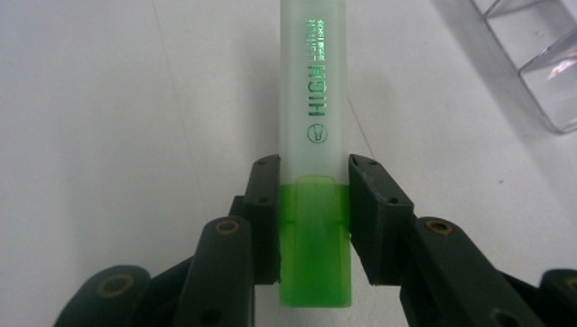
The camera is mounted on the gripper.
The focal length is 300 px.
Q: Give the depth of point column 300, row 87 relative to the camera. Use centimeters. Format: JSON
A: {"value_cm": 9.0}
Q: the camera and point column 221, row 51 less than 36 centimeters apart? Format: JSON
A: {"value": true}
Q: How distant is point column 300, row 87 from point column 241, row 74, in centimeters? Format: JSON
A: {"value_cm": 9.0}
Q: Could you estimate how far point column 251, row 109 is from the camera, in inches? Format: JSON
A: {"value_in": 6.4}
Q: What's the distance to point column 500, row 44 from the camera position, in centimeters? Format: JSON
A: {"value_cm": 18.1}
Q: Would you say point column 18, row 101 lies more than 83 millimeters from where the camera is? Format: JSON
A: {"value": true}
